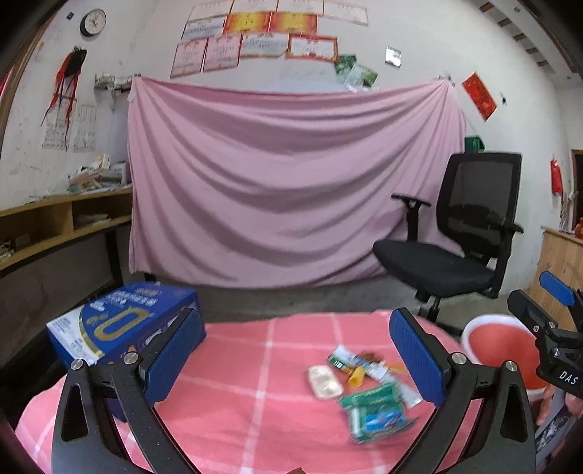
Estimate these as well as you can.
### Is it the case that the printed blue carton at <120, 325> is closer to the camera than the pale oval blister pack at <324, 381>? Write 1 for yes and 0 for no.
1

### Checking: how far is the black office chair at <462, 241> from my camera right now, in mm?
Approx. 837mm

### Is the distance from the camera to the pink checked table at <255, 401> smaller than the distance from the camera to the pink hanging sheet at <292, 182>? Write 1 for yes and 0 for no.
1

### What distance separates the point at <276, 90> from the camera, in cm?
Approx. 93.3cm

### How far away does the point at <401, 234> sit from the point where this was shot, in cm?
Approx. 104.0cm

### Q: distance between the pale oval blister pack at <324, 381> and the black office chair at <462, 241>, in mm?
Approx. 1004mm

